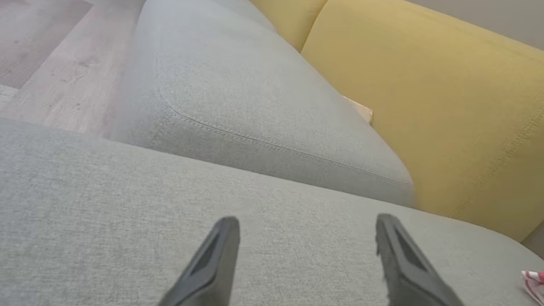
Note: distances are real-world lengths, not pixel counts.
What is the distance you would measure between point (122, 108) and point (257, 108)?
233 millimetres

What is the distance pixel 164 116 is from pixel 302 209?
281 mm

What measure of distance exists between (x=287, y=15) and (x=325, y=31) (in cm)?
44.8

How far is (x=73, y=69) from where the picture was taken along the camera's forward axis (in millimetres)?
1256

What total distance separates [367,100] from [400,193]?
43.1cm

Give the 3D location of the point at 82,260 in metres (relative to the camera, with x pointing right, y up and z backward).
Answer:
(-0.097, -0.055, -0.181)

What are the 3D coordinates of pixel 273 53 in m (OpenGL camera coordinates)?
(0.007, 0.274, -1.010)

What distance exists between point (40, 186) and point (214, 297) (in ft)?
0.632

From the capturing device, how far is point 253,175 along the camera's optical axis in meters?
0.371

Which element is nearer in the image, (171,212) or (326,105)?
(171,212)

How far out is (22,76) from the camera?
108.3 cm

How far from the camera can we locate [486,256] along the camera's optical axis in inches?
16.39

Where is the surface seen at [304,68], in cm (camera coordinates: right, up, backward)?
(9.6, 24.5, -104.9)

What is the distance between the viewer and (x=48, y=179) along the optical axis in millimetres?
230

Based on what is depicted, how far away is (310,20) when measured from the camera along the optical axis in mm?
1605

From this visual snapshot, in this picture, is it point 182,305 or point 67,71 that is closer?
point 182,305

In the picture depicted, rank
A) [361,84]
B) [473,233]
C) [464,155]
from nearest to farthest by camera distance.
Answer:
[473,233], [464,155], [361,84]

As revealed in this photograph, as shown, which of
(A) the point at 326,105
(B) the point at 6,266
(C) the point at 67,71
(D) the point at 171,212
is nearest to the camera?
(B) the point at 6,266

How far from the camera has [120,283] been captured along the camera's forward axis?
176 mm

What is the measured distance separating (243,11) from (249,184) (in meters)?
1.345

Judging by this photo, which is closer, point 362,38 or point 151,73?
point 151,73

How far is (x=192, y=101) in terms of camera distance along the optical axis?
53.6cm

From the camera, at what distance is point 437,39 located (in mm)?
874
